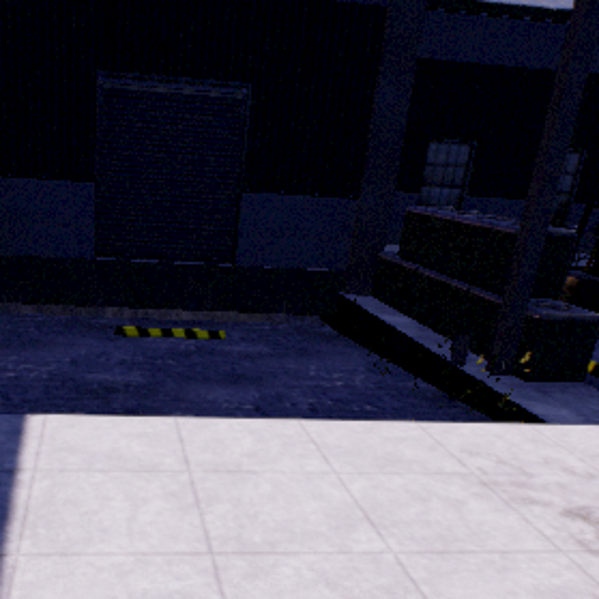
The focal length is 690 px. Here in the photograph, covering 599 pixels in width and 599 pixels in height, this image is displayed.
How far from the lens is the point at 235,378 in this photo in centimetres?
1055

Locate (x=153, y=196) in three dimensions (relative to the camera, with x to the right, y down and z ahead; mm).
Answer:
(-3097, -2039, 14666)

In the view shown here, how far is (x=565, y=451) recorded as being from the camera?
6960 millimetres

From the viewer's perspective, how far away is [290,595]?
3914mm

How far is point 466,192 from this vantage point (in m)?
22.8

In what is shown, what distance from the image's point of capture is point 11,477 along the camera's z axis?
4892 millimetres

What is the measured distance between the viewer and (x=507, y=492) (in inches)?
230

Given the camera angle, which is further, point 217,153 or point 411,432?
point 217,153

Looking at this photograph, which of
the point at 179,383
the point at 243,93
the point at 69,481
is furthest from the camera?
the point at 243,93

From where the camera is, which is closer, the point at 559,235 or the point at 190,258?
the point at 559,235

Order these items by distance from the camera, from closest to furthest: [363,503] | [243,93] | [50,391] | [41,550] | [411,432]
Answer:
[41,550] → [363,503] → [411,432] → [50,391] → [243,93]

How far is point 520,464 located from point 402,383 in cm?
487

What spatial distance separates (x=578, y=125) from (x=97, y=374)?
18249 millimetres

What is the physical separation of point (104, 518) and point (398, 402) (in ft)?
20.4

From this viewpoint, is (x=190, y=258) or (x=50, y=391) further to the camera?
(x=190, y=258)

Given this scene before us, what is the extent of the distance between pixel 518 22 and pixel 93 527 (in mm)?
21147

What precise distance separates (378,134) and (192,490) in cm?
1142

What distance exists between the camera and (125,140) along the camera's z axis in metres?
14.3

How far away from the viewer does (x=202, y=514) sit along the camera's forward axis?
15.6 feet

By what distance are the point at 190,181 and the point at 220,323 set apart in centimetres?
312

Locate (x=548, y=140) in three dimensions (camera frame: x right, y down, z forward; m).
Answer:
(3.03, -1.85, 9.93)

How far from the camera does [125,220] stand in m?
14.6

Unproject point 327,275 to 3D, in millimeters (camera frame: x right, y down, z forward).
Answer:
(516, -388, 15802)
